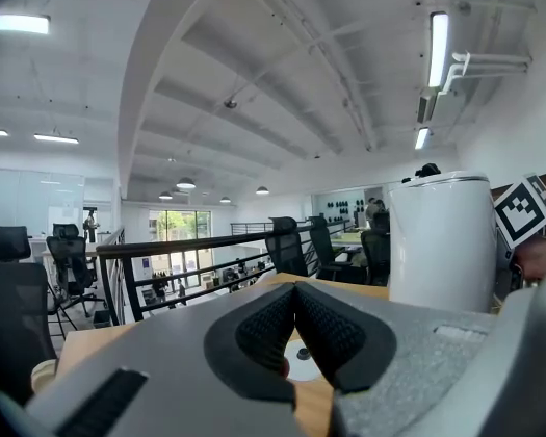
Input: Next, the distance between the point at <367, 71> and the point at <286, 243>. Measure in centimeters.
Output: 303.6 cm
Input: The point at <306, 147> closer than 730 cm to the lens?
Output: yep
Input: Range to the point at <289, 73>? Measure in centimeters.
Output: 207.8 cm
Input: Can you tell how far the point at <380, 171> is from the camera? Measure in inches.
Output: 176.4 in
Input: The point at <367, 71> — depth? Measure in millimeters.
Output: 1655 mm
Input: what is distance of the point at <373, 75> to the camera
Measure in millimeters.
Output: 1701 mm
